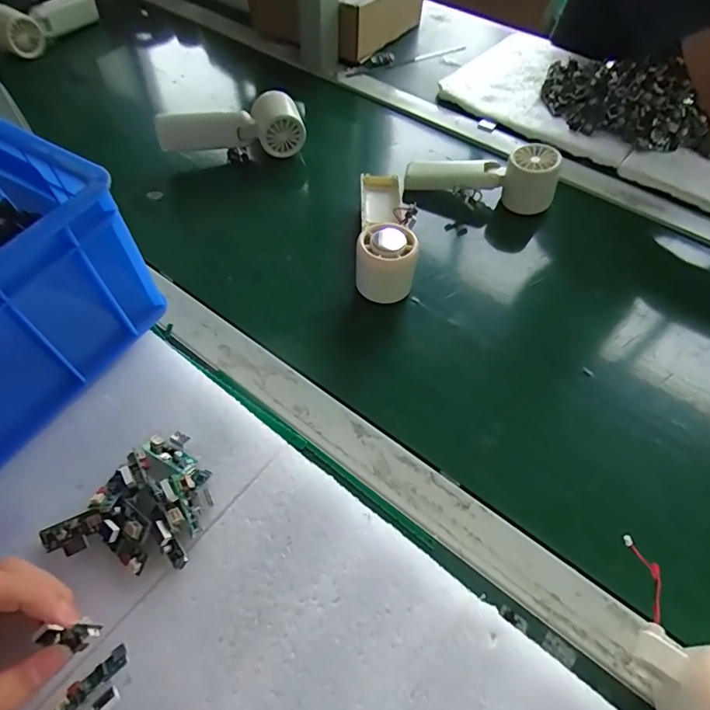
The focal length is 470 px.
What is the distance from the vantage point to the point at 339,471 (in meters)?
0.355

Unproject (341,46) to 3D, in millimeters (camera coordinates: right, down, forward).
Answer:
(-19, -441, 667)

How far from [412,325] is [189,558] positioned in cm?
26.6

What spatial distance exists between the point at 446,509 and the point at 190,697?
0.191 m

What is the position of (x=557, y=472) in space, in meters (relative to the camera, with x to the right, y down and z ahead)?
(0.158, 0.092, 0.364)

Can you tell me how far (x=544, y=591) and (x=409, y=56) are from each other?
82.7 centimetres

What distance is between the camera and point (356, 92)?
27.67 inches

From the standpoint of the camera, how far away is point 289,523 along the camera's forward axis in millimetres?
298

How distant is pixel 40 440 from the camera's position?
325mm

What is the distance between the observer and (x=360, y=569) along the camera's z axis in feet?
0.933

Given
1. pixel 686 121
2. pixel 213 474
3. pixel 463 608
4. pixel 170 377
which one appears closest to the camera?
pixel 463 608

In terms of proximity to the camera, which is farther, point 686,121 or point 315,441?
point 686,121

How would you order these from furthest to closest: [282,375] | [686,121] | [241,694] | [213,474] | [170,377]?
[686,121], [282,375], [170,377], [213,474], [241,694]

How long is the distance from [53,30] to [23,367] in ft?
2.753

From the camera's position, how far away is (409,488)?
1.131 feet

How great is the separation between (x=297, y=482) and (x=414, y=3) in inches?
30.37

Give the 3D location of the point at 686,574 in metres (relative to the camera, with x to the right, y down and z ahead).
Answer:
(0.233, 0.154, 0.327)

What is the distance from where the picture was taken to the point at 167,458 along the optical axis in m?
0.314

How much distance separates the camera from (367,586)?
279mm

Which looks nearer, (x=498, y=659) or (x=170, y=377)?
(x=498, y=659)

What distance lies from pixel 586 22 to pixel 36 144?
75.6 centimetres

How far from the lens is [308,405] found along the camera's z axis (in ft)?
1.260

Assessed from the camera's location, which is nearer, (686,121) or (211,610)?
(211,610)
